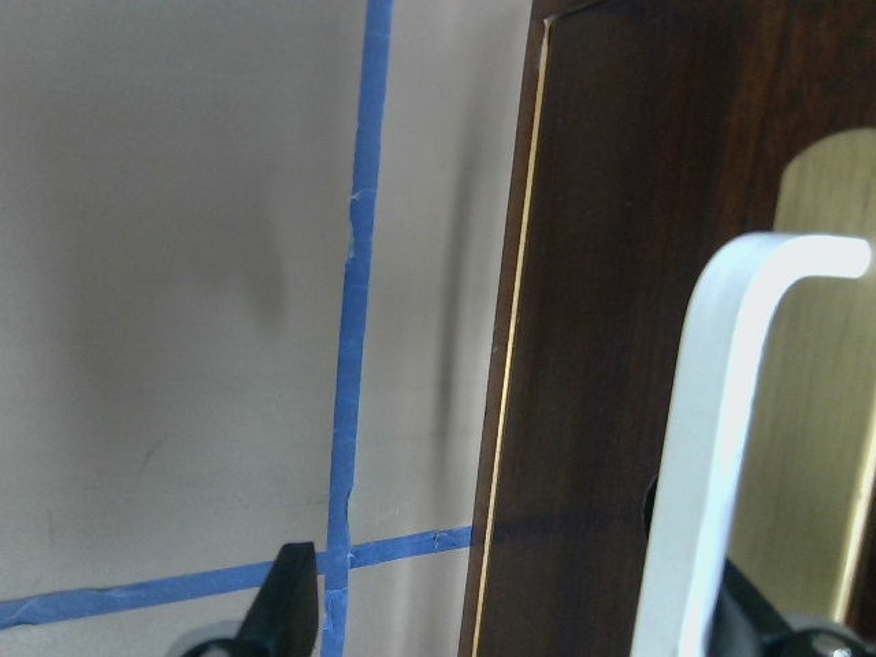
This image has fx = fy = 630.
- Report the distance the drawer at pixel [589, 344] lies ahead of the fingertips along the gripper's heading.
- 2.7 inches
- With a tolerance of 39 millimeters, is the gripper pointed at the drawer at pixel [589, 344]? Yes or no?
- No
